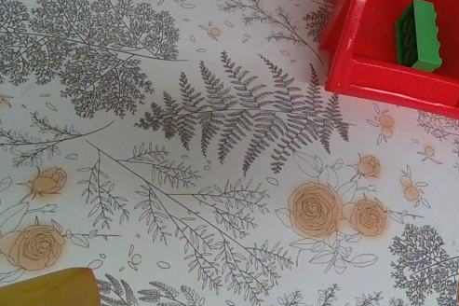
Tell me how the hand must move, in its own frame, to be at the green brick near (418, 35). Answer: 0.117 m right; 0.027 m up; 0.235 m forward.
